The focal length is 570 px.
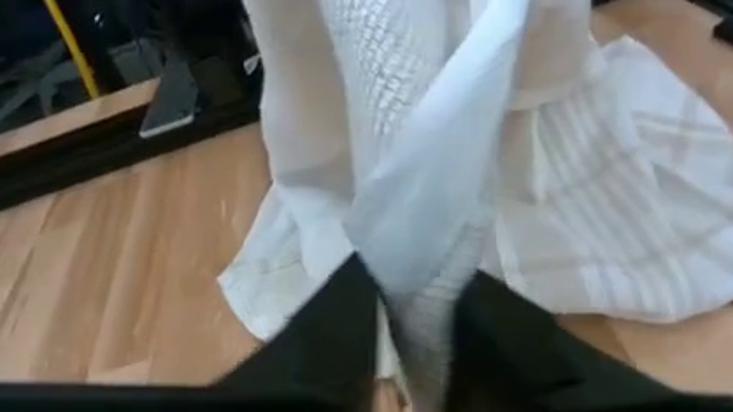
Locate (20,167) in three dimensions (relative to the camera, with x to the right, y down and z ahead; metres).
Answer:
(-0.332, -0.037, 0.521)

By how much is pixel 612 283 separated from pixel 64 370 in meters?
0.297

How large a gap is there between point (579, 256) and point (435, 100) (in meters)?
0.186

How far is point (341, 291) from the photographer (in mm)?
83

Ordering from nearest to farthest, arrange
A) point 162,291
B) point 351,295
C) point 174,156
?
1. point 351,295
2. point 162,291
3. point 174,156

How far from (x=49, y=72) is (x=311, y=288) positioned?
2931mm

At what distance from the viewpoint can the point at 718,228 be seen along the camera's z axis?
26.0 centimetres

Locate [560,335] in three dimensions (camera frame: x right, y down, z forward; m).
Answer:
(0.023, 0.016, 0.071)

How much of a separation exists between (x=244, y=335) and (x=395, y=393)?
0.094 meters

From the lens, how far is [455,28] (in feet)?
0.334

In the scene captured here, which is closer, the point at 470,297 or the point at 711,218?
the point at 470,297

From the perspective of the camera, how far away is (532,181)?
0.288 m

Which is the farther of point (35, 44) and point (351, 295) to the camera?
point (35, 44)

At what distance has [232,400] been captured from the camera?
35mm

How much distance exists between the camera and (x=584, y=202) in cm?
27.5

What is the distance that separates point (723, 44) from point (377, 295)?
385 mm

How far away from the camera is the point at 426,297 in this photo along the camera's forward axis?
0.296 feet

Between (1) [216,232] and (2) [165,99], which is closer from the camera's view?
(1) [216,232]

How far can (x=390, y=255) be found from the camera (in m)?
0.091

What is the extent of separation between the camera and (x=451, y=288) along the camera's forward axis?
0.285 feet

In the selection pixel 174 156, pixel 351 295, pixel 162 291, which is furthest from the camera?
pixel 174 156

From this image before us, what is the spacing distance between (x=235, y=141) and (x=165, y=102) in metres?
0.096

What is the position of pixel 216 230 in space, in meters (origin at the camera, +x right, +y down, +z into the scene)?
(-0.103, 0.017, 0.384)
